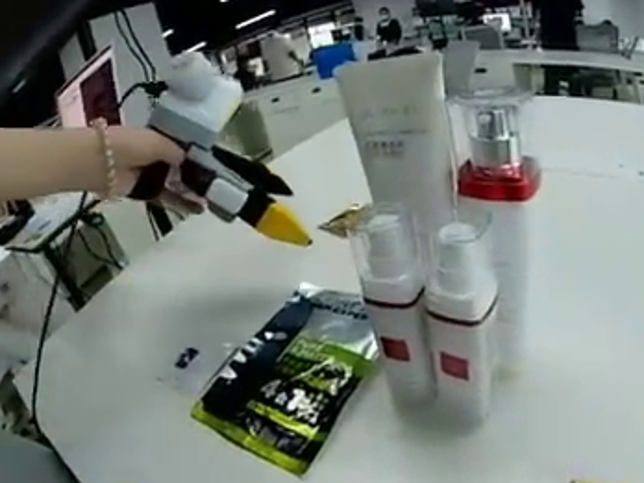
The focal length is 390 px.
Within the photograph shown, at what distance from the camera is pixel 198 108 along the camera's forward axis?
1.029 ft

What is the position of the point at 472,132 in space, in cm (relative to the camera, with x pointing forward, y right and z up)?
(16.8, 6.8, 5.3)

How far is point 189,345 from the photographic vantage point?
0.347m

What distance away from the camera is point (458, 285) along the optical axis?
0.501 ft

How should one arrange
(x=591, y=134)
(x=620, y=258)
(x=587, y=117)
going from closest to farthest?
(x=620, y=258) < (x=591, y=134) < (x=587, y=117)

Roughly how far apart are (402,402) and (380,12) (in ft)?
18.553

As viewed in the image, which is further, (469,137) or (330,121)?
(330,121)

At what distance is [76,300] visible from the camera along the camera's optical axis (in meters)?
1.457

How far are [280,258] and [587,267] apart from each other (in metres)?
0.318

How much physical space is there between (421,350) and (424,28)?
17.940ft

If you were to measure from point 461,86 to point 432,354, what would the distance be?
205.6 cm

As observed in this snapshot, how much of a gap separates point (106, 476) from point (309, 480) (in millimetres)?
173

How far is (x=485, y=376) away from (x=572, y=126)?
2.235 feet

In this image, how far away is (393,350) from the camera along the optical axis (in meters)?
0.196

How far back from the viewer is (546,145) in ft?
1.846

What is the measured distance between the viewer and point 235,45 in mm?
5024

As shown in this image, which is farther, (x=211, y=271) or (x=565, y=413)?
(x=211, y=271)

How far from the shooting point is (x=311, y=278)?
0.383 m

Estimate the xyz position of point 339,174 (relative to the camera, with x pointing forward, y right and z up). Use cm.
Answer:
(64.7, 2.8, 11.2)

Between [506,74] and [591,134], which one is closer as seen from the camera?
[591,134]

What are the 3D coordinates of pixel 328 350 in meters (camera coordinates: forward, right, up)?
(0.279, 0.004, -0.080)

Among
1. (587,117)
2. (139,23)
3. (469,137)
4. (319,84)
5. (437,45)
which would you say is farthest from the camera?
(437,45)

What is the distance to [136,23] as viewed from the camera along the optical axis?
3.717 m
